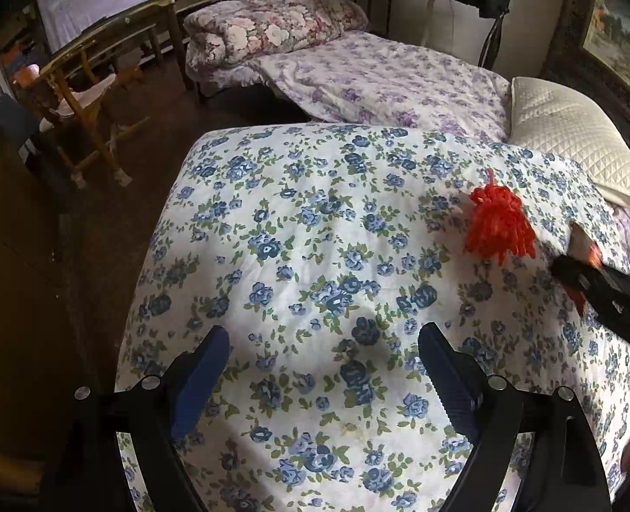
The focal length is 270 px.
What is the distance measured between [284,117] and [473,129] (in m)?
0.912

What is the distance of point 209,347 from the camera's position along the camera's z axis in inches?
3.68

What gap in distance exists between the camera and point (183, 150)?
3.441 feet

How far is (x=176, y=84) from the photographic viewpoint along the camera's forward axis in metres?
1.477

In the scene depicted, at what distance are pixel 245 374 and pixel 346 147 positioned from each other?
182mm

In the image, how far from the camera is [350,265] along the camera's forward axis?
0.159 metres

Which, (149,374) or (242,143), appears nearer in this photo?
(149,374)

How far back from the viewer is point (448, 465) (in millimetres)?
97

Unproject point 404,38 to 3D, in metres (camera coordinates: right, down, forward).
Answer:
(0.493, -1.229, 1.078)

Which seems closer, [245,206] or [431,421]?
[431,421]

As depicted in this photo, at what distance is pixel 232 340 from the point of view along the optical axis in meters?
0.140

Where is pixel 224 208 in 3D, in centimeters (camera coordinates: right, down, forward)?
(-6.6, -3.4, 18.5)

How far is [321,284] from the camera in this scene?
0.154 metres

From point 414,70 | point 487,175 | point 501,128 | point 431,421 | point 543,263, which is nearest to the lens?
point 431,421

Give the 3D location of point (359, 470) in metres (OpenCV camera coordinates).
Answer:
(0.021, 0.109, 0.102)

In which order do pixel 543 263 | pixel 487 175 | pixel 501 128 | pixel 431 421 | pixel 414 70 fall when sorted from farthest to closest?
pixel 414 70
pixel 501 128
pixel 487 175
pixel 543 263
pixel 431 421

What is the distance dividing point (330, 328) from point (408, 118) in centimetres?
52.0

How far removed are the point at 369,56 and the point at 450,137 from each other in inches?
35.91

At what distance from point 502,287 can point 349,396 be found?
12.1cm

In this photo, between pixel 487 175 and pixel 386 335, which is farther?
pixel 487 175

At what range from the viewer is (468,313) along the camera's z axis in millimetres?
140

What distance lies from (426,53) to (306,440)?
1.247 metres

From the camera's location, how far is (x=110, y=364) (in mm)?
623
